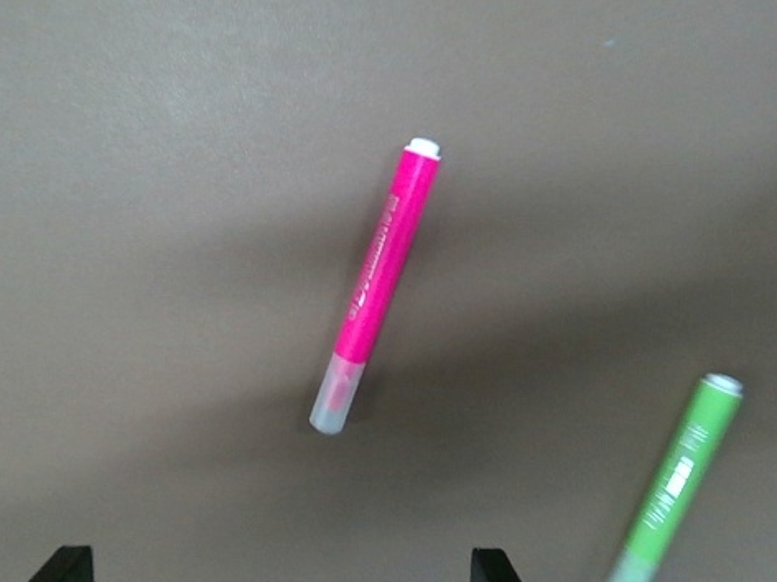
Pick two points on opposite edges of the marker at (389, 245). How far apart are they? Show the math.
Actual size ≈ 13.4 cm
Edge pixels: (323, 433), (427, 140)
Size in the image = √((427 − 323)² + (433 − 140)²) = 311 px
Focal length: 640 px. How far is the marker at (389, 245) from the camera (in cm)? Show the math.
Depth = focal length × actual size / size in the image = 640 × 13.4 / 311 = 27.6 cm
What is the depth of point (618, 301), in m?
0.279
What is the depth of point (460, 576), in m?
0.316
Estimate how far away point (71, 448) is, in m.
0.295
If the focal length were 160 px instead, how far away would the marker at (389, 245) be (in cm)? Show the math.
Depth = focal length × actual size / size in the image = 160 × 13.4 / 311 = 6.9 cm
